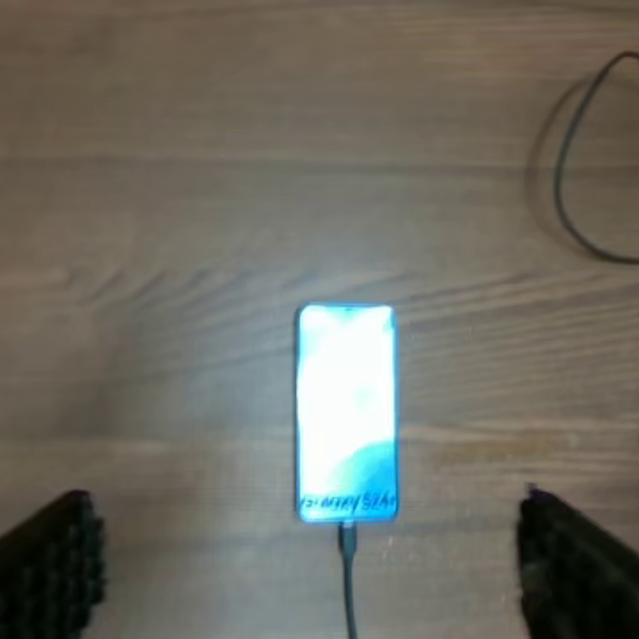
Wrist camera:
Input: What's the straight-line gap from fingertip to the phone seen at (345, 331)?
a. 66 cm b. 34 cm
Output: b
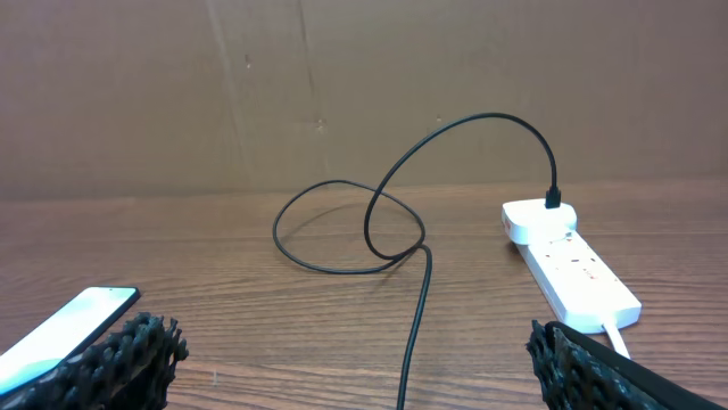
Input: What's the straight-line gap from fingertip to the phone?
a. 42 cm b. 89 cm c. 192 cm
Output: a
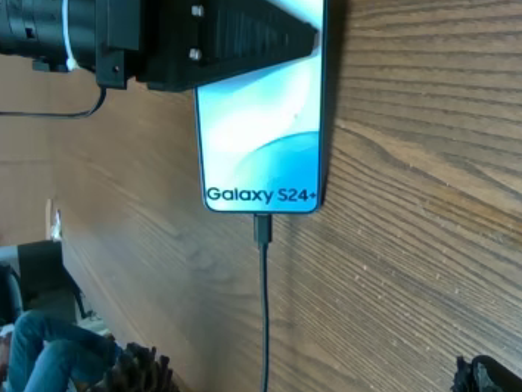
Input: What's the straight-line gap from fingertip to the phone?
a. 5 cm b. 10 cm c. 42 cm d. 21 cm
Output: d
